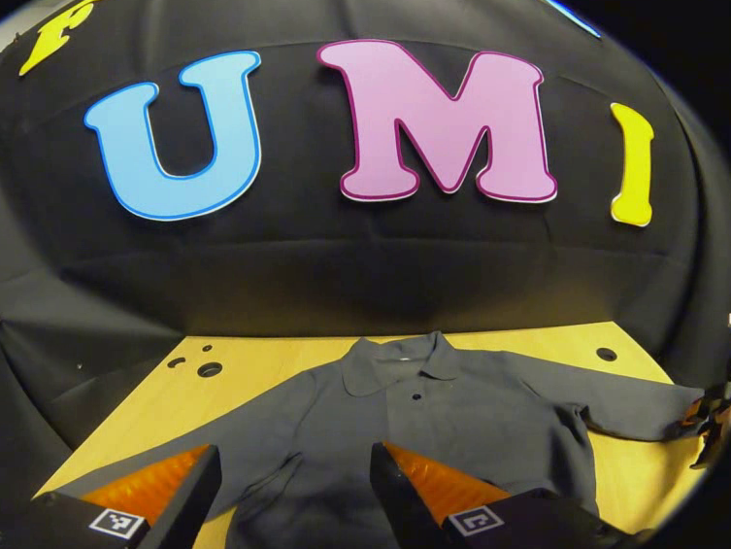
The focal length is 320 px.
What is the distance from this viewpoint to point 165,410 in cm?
38.5

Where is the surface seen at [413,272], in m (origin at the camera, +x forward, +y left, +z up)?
(0.540, -0.084, 0.005)

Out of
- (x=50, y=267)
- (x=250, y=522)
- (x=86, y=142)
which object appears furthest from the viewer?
(x=50, y=267)

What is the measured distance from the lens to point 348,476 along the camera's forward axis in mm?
294

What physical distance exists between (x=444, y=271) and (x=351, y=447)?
35.4cm

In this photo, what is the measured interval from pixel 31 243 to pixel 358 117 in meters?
0.76

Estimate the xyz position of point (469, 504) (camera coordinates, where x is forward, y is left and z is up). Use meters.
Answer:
(0.081, -0.046, -0.092)

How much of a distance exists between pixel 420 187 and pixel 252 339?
47.0 centimetres

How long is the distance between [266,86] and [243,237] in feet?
0.94

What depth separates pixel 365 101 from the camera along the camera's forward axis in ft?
1.25

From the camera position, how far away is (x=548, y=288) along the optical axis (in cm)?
55.7

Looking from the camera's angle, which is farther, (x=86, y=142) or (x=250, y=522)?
(x=86, y=142)

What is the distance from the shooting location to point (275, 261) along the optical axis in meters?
0.52

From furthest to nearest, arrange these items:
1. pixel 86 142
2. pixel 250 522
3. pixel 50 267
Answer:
pixel 50 267
pixel 86 142
pixel 250 522

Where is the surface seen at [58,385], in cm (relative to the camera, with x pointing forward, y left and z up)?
(41.8, 71.6, -28.1)

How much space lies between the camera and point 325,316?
0.58m

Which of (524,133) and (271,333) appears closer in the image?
(524,133)

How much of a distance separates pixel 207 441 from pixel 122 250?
1.456 feet

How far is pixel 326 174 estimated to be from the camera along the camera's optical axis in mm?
442

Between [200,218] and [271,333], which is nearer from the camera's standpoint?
[200,218]

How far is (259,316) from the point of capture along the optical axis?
57.6cm

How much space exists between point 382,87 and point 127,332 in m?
0.76

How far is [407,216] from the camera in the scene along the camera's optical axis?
483 mm
